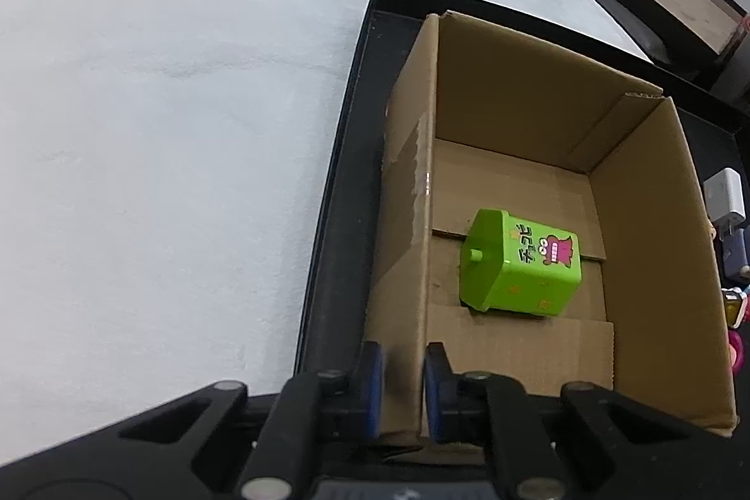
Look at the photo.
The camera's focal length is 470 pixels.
Across, is the green block bigger than 90 millimetres? True or false?
False
Of the green block and the cardboard box at (499, 117), which is a longer way from the camera?
The cardboard box
Estimate the camera's range to the black tray at (720, 137). No need to be exact. Don't use digits.
Three hundred ninety-four millimetres
